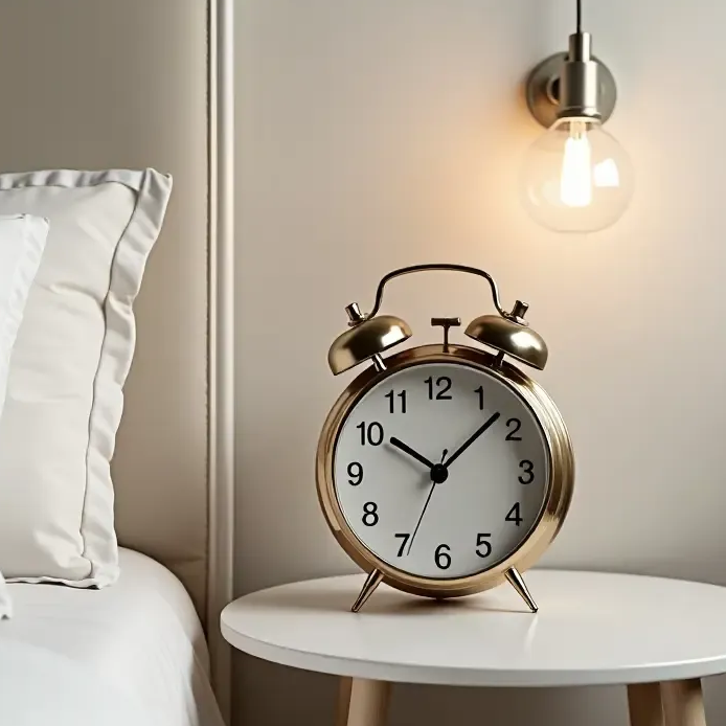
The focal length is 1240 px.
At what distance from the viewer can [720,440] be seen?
1611 millimetres

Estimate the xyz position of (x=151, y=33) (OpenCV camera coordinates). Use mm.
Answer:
(-266, -413, 1534)

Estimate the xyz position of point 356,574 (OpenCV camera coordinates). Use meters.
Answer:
(-0.01, 0.26, 1.56)

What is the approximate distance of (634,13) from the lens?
63.0 inches

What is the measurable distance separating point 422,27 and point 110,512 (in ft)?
2.39

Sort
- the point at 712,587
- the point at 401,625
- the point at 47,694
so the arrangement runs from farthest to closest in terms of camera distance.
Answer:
the point at 712,587
the point at 401,625
the point at 47,694

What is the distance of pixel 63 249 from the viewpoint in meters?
1.38

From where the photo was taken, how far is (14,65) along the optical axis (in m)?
1.53

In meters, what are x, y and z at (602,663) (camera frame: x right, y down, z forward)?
(0.21, 0.26, 1.09)

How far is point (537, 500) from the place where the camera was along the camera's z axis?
1.31 metres

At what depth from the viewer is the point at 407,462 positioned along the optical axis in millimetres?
1323

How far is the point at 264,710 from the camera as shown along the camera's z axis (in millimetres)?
1580

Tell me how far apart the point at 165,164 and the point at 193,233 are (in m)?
0.09

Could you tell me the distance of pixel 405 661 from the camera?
1090 mm

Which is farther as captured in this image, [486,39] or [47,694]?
[486,39]

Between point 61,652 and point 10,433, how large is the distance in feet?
1.23

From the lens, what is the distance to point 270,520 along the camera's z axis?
5.19 ft

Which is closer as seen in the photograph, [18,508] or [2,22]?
[18,508]

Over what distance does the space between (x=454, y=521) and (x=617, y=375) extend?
40cm

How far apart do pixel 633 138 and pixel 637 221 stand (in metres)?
0.11

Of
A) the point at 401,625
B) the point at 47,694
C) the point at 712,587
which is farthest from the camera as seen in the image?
the point at 712,587

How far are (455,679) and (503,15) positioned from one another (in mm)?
891

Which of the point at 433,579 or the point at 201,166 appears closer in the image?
the point at 433,579
